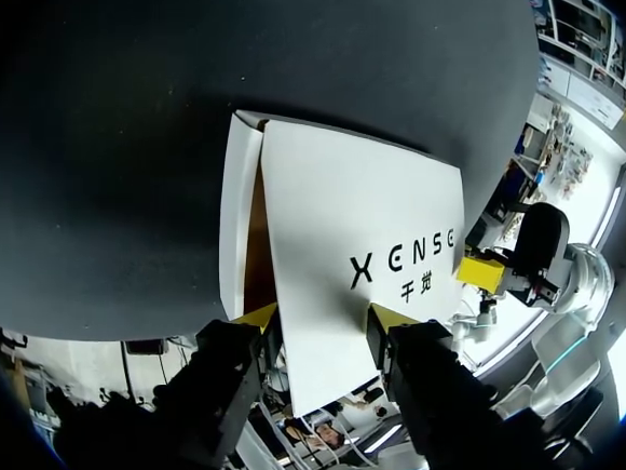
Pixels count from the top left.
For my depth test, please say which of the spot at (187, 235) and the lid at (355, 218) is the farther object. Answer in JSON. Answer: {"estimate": "spot at (187, 235)"}
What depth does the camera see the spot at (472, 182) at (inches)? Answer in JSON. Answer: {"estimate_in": 12.9}
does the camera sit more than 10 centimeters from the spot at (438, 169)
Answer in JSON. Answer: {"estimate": true}
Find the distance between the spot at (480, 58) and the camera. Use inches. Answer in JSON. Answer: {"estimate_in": 5.8}
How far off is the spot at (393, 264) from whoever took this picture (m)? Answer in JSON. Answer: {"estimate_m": 0.127}
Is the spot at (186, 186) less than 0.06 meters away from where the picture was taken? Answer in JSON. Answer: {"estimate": false}
